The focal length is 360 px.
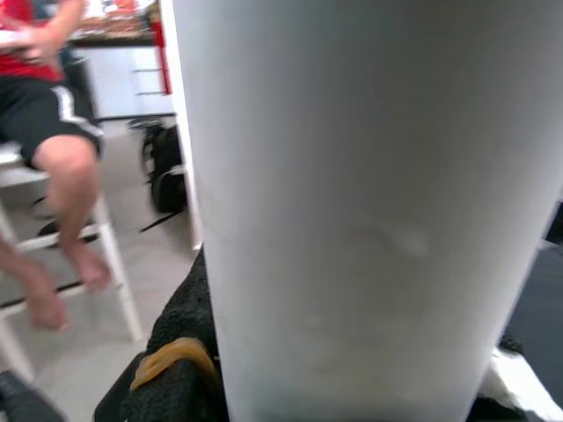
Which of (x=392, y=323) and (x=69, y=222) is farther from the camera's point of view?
(x=69, y=222)

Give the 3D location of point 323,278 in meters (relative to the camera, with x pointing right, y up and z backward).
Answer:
(0.006, -0.011, -0.055)

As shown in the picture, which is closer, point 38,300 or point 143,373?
point 143,373

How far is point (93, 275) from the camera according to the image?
0.99 metres

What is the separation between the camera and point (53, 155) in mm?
856

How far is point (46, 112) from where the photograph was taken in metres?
0.89

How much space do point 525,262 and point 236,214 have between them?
0.05 metres

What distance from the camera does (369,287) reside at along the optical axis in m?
0.06

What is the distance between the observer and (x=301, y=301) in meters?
0.06

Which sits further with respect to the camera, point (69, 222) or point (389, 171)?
point (69, 222)

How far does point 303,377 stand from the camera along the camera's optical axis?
0.07 meters

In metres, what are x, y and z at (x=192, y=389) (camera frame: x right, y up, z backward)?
(-0.017, -0.035, -0.066)

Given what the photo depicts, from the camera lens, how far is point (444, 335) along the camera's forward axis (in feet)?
0.20

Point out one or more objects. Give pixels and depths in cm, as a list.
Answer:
- leg (351, 211): 5.0 cm
- person (44, 132): 86.6 cm

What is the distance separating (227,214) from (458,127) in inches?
1.41

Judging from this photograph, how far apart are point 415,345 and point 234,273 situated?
33 millimetres

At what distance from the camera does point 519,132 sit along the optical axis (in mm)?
47
